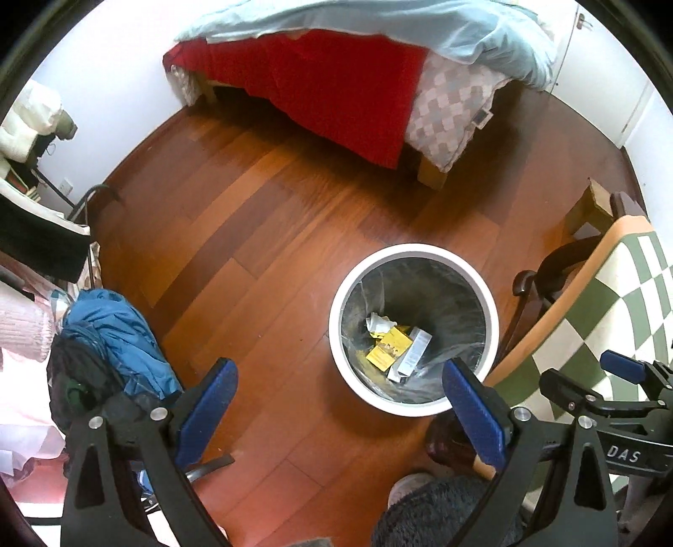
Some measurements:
**Which is the more faraway one, the round white bin located at 414,249 or the spot at pixel 184,165?**
the spot at pixel 184,165

**Identify the one closer to the camera: the red blanket located at 320,93 or the pale grey box located at 414,349.**
the pale grey box

**Which has the larger distance to the camera, the spot at pixel 540,171 or the yellow packet located at 389,347?**
the spot at pixel 540,171

**what is distance of the spot at pixel 154,192 to the camera
I need it in inches.**
about 35.0 in

**How far is the pale grey box located at 414,349 to the yellow packet located at 389,347 in inches?**
about 2.2 in

**How far would I have to move to get from the red blanket located at 320,93 to the round white bin located at 414,249 in a straight line in inches?**
about 23.7 in

**I'd like the distance from the camera to the spot at pixel 160,371. I need it in inches.**
about 19.6 in

**Report the depth value at the spot at pixel 244,379. I need it in inches.**
about 23.5 in

